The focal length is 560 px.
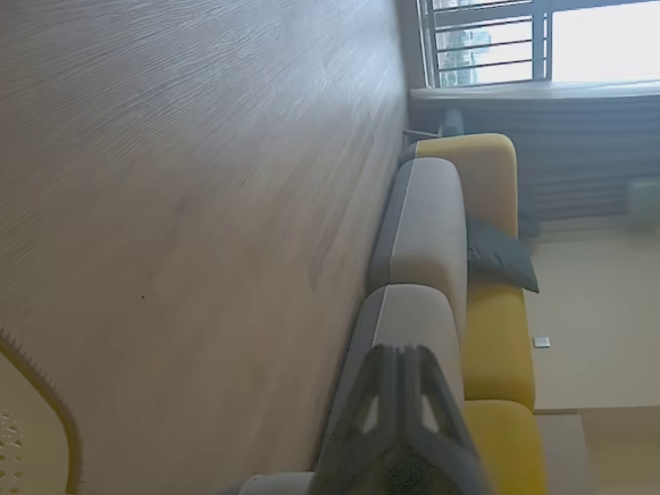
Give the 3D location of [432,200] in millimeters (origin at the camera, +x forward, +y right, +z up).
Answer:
(2471, 452, 209)

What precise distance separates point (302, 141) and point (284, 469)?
865 millimetres

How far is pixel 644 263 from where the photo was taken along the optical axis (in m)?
3.14

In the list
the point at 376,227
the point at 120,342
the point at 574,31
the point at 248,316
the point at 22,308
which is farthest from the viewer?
the point at 574,31

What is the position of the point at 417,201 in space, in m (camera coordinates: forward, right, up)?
(2.487, 0.388, 0.204)

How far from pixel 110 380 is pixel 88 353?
0.183 ft

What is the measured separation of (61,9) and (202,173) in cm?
35.1

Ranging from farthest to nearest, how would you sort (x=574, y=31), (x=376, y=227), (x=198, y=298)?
(x=574, y=31) → (x=376, y=227) → (x=198, y=298)

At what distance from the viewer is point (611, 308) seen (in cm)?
287.3

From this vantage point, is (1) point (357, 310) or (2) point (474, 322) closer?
(1) point (357, 310)

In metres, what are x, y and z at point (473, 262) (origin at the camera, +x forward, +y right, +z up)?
(2.690, 0.701, -0.076)

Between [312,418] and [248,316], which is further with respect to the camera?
[312,418]

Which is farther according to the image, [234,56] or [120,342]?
[234,56]

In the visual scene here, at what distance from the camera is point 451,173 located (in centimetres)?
275.4

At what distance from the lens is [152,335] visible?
33.74 inches

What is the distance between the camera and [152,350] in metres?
0.85

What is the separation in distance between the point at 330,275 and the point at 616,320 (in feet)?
6.16

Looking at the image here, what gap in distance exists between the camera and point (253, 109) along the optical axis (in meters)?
1.29

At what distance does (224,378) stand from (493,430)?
50.72 inches

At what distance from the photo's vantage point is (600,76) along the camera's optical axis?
3451 mm

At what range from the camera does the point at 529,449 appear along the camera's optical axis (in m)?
1.90

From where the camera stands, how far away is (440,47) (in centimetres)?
368.4

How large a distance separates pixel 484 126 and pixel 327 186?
217.6 centimetres
